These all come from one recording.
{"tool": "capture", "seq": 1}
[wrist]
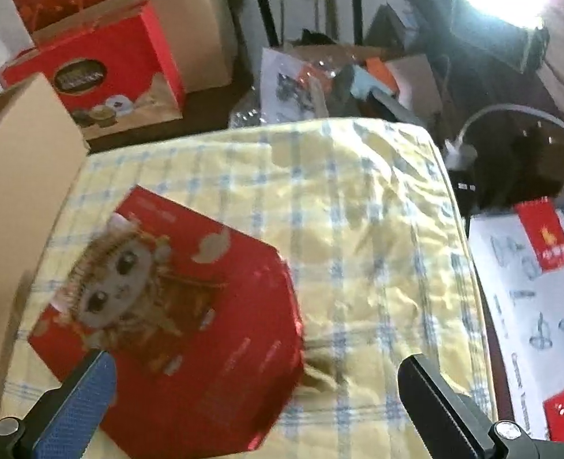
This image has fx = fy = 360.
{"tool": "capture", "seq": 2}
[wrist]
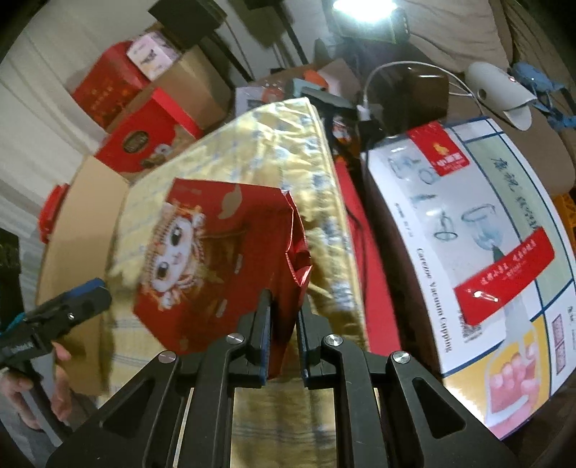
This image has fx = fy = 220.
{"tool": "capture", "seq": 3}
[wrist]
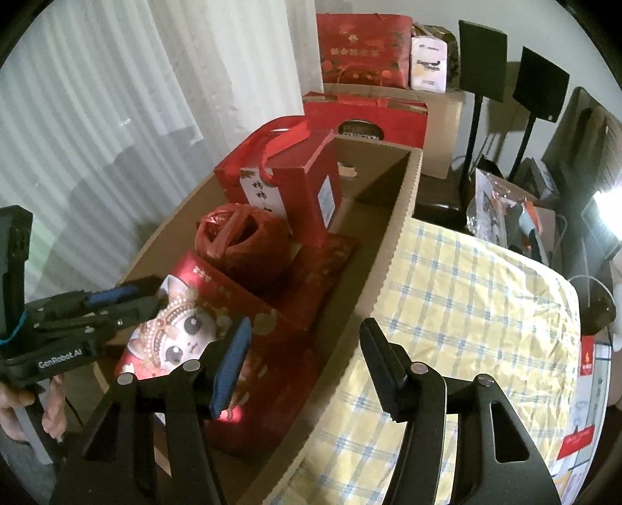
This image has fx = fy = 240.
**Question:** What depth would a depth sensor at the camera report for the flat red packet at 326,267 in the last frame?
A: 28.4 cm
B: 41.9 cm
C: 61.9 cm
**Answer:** A: 28.4 cm

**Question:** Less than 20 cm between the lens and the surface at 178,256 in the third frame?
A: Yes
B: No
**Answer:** B: No

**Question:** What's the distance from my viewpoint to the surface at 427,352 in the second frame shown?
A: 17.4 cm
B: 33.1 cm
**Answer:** A: 17.4 cm

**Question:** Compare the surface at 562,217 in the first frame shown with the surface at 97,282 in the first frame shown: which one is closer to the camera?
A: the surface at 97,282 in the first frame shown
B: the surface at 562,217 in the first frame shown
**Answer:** A: the surface at 97,282 in the first frame shown

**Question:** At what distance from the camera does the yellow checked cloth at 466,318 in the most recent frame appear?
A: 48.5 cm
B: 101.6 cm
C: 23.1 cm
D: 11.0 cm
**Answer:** C: 23.1 cm

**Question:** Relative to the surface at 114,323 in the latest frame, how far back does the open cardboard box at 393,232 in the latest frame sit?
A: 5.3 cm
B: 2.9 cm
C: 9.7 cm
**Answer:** A: 5.3 cm

